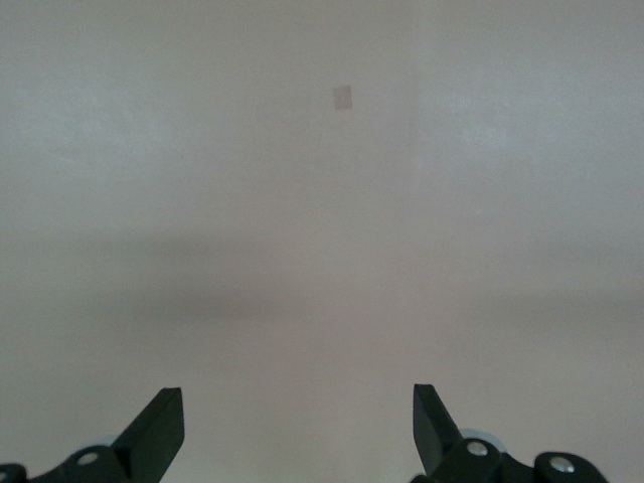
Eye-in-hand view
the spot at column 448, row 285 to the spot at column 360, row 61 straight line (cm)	33.2
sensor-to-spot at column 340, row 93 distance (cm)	51.9
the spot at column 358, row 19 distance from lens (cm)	50.1
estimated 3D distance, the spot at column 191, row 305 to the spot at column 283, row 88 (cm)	33.7
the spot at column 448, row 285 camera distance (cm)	56.6
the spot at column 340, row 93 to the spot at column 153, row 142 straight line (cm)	26.5
